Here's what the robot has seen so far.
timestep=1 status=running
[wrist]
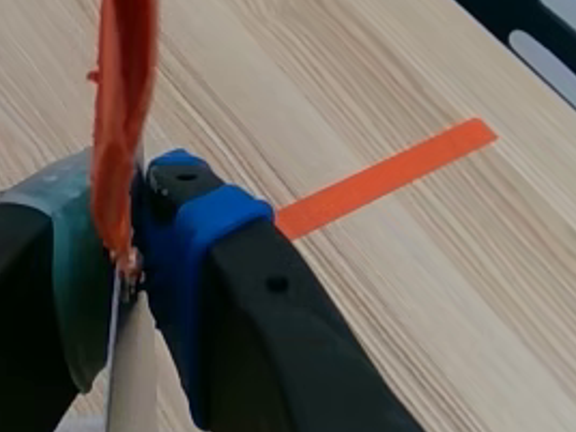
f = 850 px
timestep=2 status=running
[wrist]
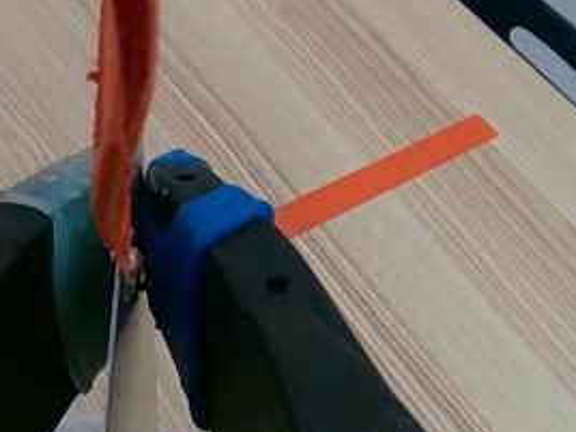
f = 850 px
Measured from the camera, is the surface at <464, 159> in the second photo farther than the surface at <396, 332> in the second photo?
yes
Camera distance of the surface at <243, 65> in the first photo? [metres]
0.519
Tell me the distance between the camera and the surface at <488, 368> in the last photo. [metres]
0.429
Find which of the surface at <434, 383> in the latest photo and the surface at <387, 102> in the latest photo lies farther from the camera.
surface at <387, 102> in the latest photo
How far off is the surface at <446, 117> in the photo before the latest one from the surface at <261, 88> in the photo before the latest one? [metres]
0.114
